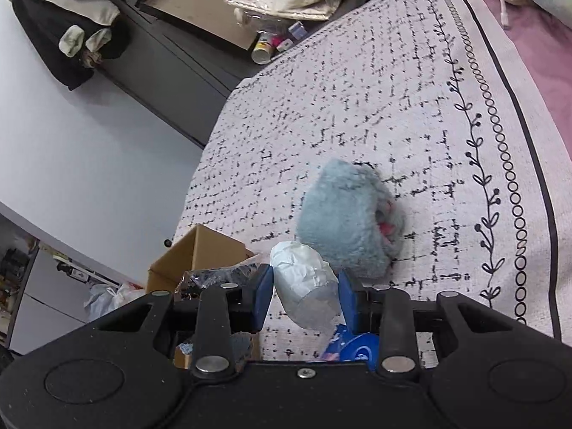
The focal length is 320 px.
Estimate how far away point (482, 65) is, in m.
0.30
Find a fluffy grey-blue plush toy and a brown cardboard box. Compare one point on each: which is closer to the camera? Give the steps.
Fluffy grey-blue plush toy: at (352, 221), depth ≈ 23.6 cm
Brown cardboard box: at (201, 248), depth ≈ 35.6 cm
Compare the depths: 23.6 < 35.6
Closer to the camera: fluffy grey-blue plush toy
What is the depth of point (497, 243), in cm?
21.7
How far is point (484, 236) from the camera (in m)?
0.23
